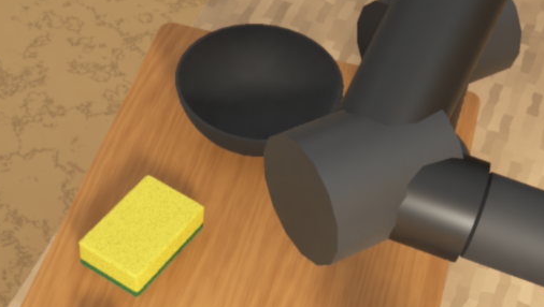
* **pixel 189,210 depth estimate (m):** 0.932
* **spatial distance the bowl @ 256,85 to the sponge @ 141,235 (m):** 0.219
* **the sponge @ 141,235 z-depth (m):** 0.911
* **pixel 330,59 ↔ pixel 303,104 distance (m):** 0.051
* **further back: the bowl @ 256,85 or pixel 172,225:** bowl @ 256,85
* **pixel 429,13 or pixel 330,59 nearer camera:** pixel 429,13
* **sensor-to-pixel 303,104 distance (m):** 1.046
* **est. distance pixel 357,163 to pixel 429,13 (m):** 0.104
